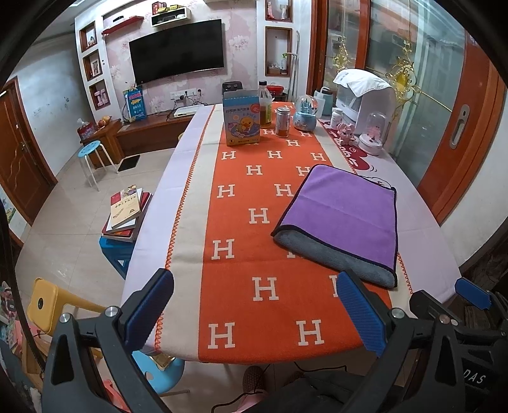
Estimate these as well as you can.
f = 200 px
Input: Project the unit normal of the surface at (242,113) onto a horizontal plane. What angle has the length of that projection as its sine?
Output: 89°
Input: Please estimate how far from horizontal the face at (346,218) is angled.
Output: 1°
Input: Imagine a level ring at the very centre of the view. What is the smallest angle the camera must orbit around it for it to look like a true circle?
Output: 43°
